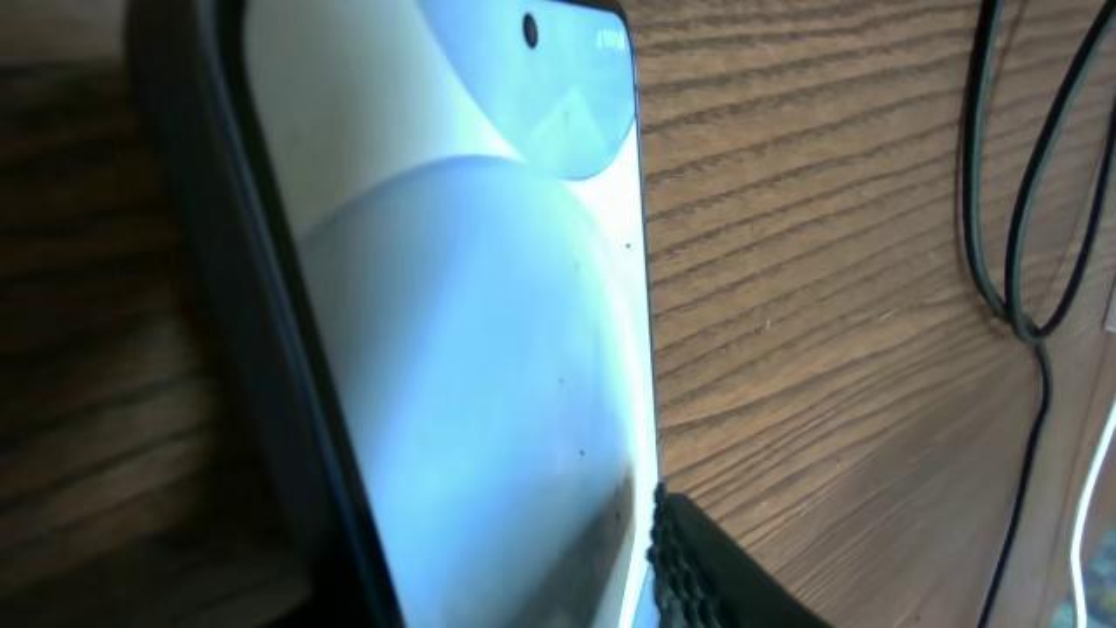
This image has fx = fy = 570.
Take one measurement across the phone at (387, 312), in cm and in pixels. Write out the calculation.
Real span ≈ 6.8 cm
Edges: (218, 321), (647, 299)
Span in the image = sqrt((647 - 218)^2 + (321 - 299)^2) = 430 px
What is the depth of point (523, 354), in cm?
8.5
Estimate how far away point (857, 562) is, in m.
0.216
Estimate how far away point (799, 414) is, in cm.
16.3
